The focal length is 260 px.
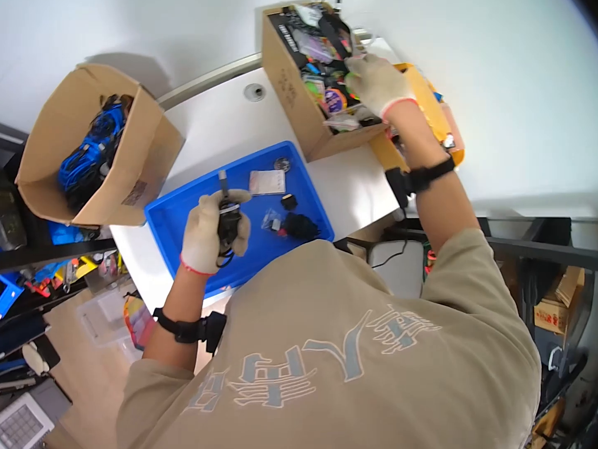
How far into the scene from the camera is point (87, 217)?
0.34 metres

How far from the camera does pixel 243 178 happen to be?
663 millimetres

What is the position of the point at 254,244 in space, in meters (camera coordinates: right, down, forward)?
(-0.119, 0.055, 0.677)

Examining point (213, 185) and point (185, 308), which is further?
point (213, 185)

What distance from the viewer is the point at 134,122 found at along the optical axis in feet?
1.14

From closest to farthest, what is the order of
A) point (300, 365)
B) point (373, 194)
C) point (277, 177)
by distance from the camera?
point (300, 365)
point (277, 177)
point (373, 194)

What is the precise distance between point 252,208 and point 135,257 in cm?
38.3

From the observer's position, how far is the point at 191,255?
0.33 m

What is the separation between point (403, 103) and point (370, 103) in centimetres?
6.1

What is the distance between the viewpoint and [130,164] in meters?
0.38

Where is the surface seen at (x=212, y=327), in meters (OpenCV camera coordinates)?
(-0.137, 0.168, 0.372)

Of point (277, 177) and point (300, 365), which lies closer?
point (300, 365)

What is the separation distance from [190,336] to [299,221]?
0.41 m

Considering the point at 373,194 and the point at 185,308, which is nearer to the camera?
the point at 185,308

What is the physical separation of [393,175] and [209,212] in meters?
0.30

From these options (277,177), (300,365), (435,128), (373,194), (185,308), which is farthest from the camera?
(373,194)

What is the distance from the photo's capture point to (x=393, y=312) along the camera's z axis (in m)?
0.26

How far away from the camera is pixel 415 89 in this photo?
543 millimetres

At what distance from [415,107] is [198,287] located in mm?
428

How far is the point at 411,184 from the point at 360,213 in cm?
36.1

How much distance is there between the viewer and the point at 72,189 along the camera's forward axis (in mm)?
406

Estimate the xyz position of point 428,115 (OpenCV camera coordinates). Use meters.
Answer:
(0.342, -0.275, 0.549)

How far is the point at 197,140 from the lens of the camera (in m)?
0.68
